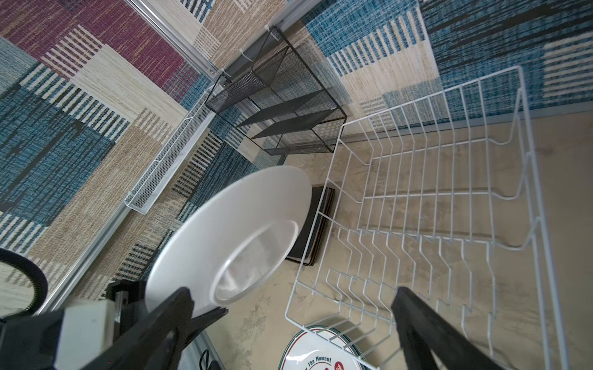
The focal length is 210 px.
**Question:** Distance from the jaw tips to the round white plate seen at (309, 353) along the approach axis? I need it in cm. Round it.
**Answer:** 17cm.

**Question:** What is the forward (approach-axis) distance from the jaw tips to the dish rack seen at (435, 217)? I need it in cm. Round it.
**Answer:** About 26cm along the axis.

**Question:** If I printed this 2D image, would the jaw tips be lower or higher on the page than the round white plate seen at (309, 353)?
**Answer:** In the 2D image, the jaw tips appear higher than the round white plate seen at (309, 353).

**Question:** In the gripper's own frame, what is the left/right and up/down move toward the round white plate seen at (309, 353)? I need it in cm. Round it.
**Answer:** You'd move 4cm to the right and 39cm down.

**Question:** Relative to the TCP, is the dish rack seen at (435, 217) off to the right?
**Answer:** Yes

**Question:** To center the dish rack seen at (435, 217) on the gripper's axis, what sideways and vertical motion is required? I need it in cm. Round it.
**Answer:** The gripper should go 28cm to the right and 15cm down.

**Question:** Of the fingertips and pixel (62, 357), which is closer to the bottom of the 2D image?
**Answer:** Pixel (62, 357) is nearer the bottom of the 2D image than the fingertips.

